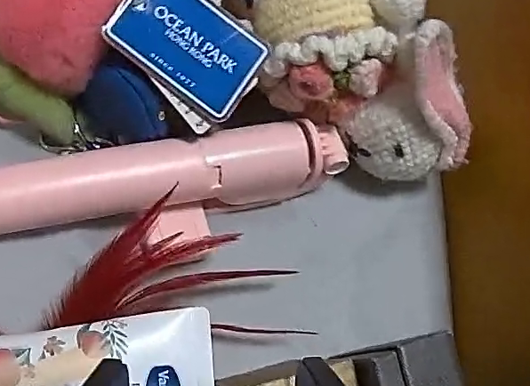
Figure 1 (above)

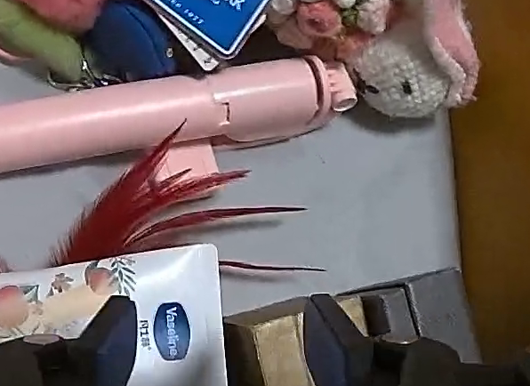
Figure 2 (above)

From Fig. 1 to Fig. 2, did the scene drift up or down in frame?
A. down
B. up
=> B. up
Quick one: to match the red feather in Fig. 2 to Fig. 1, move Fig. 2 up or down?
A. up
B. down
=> B. down
